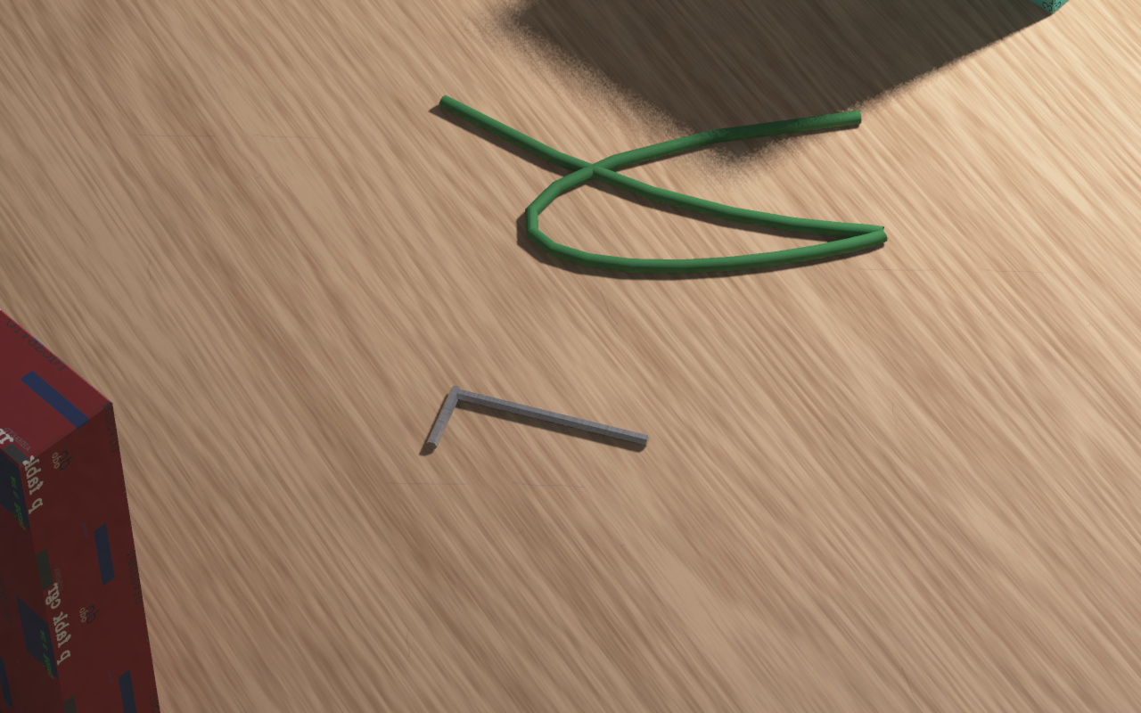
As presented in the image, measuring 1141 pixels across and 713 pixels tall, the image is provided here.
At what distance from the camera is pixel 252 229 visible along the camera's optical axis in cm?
145.4

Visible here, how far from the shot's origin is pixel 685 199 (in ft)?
4.78

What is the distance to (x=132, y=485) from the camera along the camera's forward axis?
1.37 metres

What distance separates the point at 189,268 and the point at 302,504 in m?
0.13

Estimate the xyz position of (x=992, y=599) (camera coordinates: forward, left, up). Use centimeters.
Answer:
(133.3, -15.4, -8.8)

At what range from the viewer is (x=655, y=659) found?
1316mm

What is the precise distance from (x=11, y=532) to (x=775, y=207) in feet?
1.31

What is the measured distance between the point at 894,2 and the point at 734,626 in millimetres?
333

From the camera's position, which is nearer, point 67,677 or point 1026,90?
point 67,677

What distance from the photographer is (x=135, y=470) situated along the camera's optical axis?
137.4 centimetres

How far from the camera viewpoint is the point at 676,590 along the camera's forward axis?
133.6cm

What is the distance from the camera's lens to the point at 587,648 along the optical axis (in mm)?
1319

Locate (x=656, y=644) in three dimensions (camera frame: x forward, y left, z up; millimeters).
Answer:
(1320, -31, -104)

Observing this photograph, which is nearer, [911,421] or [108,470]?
[108,470]

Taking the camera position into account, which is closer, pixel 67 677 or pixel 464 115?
pixel 67 677

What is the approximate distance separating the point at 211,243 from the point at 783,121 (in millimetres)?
236

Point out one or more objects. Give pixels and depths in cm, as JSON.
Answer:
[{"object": "hex key", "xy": [528, 413], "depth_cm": 138.7}]

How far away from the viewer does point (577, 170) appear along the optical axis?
147.0cm
